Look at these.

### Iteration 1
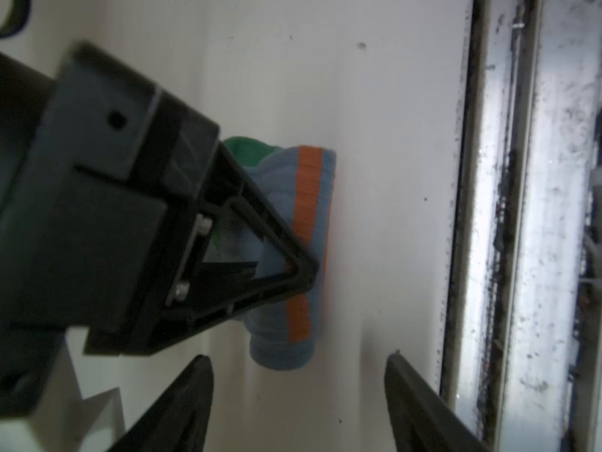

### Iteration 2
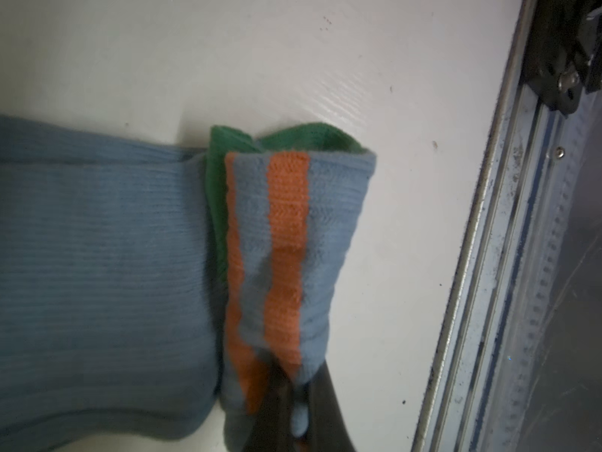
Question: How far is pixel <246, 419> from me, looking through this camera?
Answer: 8.7 centimetres

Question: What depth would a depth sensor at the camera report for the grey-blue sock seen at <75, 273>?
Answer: 7.6 centimetres

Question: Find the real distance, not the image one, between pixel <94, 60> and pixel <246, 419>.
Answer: 12.0 centimetres

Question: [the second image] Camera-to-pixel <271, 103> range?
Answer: 10.4 centimetres

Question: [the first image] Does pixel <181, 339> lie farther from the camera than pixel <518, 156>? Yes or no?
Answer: No

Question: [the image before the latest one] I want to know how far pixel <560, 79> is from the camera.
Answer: 10.4 centimetres

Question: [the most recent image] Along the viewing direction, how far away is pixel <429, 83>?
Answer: 14.5 centimetres

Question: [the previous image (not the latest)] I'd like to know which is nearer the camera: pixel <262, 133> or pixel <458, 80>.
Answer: Pixel <458, 80>

